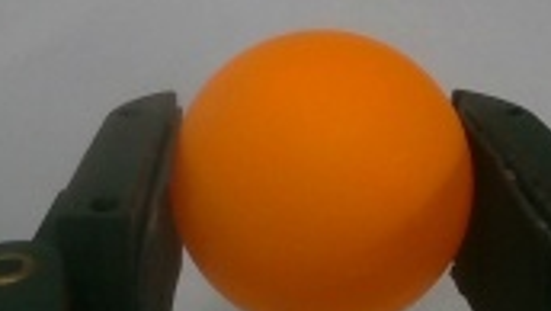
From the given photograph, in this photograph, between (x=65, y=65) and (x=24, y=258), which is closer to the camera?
(x=24, y=258)

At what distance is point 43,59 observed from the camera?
18.4cm

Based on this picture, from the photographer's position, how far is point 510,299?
7.9 cm

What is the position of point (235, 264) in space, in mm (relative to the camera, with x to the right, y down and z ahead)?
(-5, 12, 79)

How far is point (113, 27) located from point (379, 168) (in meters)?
0.141

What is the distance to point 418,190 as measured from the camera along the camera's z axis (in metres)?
0.073

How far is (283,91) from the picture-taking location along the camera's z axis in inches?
2.82

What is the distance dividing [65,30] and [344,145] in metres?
0.141

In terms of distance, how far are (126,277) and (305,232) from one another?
1.9 centimetres

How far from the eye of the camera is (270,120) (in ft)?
0.231

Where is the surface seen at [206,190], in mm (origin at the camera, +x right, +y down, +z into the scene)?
(-8, 4, 78)

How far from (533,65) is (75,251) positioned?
0.644 feet

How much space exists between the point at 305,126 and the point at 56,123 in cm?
12.4

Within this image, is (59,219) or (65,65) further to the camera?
(65,65)

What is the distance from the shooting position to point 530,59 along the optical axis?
0.233m

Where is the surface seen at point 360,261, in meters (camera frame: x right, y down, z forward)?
(0.009, 0.011, 0.075)

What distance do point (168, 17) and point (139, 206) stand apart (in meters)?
0.136

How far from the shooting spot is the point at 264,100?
0.235ft

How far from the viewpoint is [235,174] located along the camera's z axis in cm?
7.3

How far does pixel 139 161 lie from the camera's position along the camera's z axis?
8.1 centimetres
